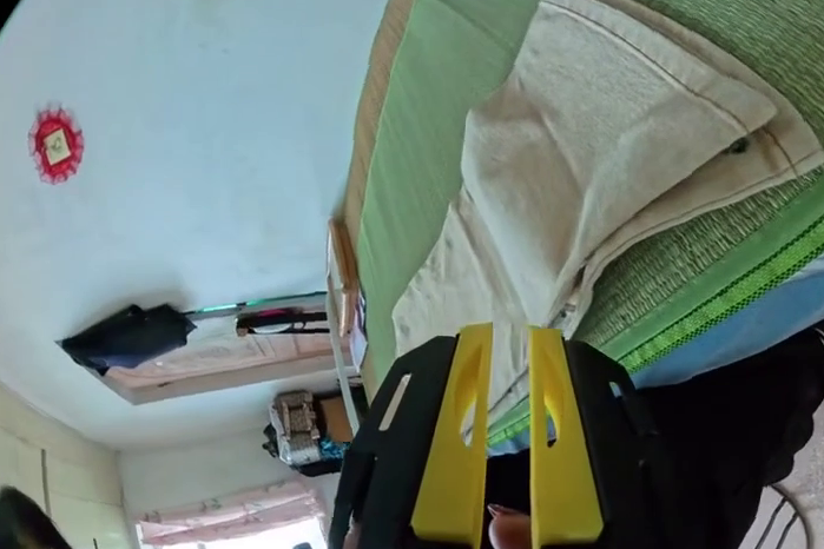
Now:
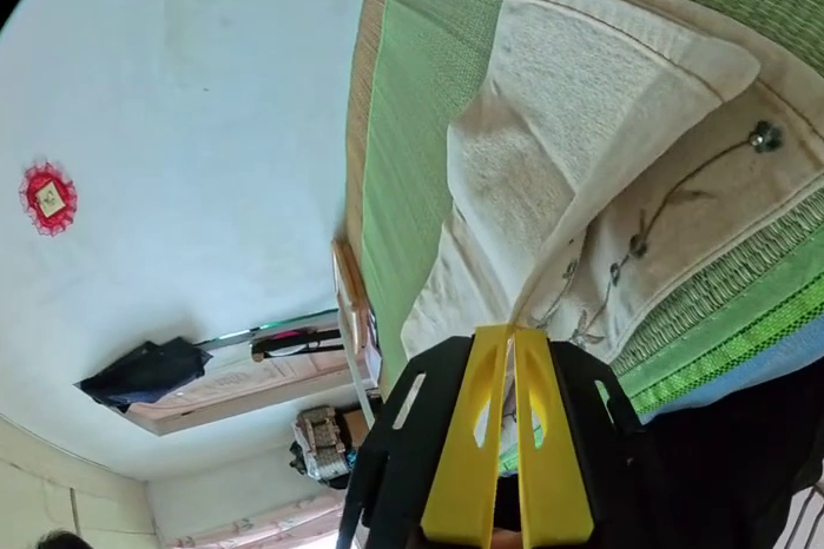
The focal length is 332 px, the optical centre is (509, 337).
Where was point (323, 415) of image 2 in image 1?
[300, 399]
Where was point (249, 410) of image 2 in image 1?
[226, 387]
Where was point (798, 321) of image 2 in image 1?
[768, 284]
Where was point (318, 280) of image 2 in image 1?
[310, 261]
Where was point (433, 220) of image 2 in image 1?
[439, 202]
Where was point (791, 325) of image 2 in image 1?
[762, 288]
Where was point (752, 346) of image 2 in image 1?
[728, 307]
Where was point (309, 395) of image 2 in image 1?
[288, 377]
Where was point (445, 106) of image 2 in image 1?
[464, 95]
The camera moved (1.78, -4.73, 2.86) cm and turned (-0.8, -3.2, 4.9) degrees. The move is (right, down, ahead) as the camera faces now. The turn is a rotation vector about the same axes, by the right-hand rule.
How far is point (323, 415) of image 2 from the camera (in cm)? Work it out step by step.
Match in image 1: (300, 399)
Lens distortion: too large to triangulate
Depth: about 322.3 cm
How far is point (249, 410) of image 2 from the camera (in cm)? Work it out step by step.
Match in image 1: (226, 387)
Lens distortion: too large to triangulate
Depth: about 270.0 cm
